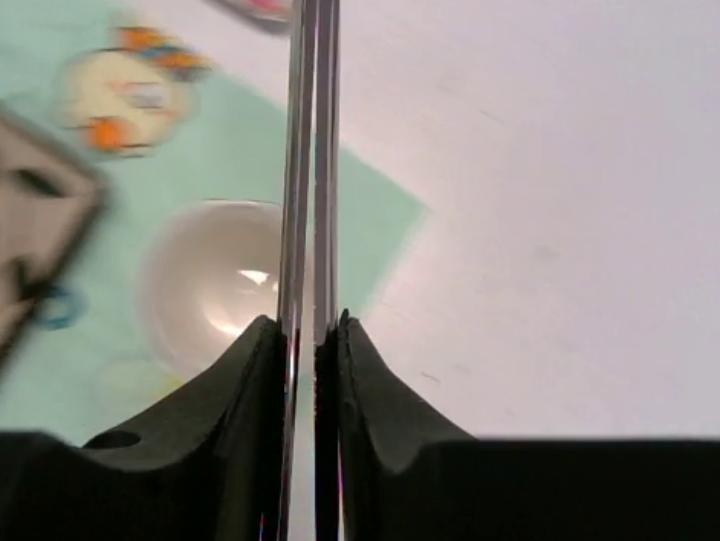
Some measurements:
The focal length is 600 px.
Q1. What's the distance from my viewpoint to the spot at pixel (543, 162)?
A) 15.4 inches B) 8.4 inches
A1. A

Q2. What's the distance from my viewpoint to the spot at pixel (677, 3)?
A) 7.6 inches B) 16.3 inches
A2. B

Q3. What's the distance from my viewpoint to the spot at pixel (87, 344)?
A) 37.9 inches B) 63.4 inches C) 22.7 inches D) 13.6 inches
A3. D

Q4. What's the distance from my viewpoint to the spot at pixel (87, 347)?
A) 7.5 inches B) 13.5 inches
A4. B

